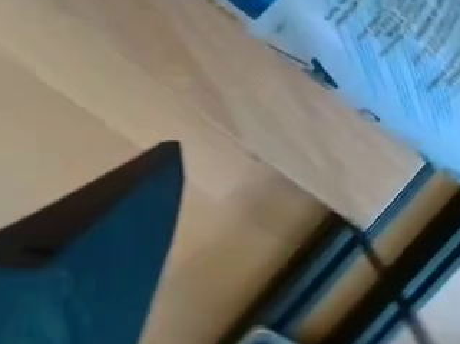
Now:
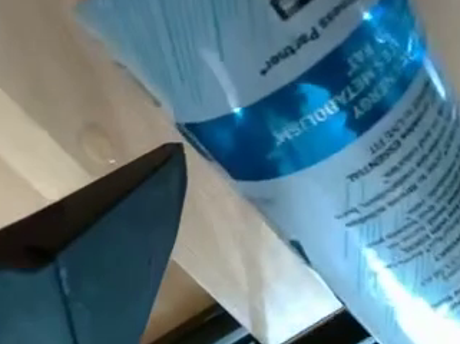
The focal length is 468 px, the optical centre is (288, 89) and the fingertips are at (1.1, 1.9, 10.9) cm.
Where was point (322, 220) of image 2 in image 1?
[318, 26]
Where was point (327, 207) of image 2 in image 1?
[316, 12]
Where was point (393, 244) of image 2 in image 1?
[376, 32]
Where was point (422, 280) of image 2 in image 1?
[412, 60]
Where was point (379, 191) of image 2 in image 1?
out of view
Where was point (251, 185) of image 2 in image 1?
[264, 18]
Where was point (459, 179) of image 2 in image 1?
out of view
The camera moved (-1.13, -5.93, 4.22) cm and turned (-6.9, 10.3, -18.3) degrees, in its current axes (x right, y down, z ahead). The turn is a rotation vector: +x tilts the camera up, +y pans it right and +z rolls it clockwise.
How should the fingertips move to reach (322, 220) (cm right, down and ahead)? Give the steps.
In image 1: (318, 26)
Lens distortion: small
With the camera's turn undone = (318, 26) rotated by (6.9, -10.3, 18.3) degrees = (263, -32)
Shift in y = -32 - 220 = -252 px
Pixels from centre = -32 - 89 = -121 px
Depth = (focal length * move down - pixels from centre * move ahead) / shift = (468 * (-5.93) - (-121) * 4.22) / (-252) = (-2775.24 - (-510.62)) / (-252) = -2264.62 / (-252) = 9.0 cm
Right of the camera = (x - centre x) * depth / focal length = (322 - 288) * 9.0 / 468 = 0.7 cm
Down from the camera = (y - centre y) * depth / focal length = (220 - 89) * 9.0 / 468 = 2.5 cm
From the fingertips = (right, down, depth) - fingertips = (0.7, 2.5, 9.0) - (1.1, 1.9, 10.9) = (-0.4, 0.6, -1.9) cm
Between the fingers? yes
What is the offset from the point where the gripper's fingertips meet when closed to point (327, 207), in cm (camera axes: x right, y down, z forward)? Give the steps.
In image 1: (316, 12)
Lens distortion: small
With the camera's turn undone = (316, 12) rotated by (6.9, -10.3, 18.3) degrees = (265, -47)
Shift in y = -47 - 207 = -254 px
Pixels from centre = -47 - 89 = -136 px
Depth = (focal length * move down - pixels from centre * move ahead) / shift = (468 * (-5.93) - (-136) * 4.22) / (-254) = (-2775.24 - (-573.92)) / (-254) = -2201.32 / (-254) = 8.7 cm
Right of the camera = (x - centre x) * depth / focal length = (327 - 288) * 8.7 / 468 = 0.7 cm
Down from the camera = (y - centre y) * depth / focal length = (207 - 89) * 8.7 / 468 = 2.2 cm
From the fingertips = (right, down, depth) - fingertips = (0.7, 2.2, 8.7) - (1.1, 1.9, 10.9) = (-0.4, 0.3, -2.2) cm
Between the fingers? yes
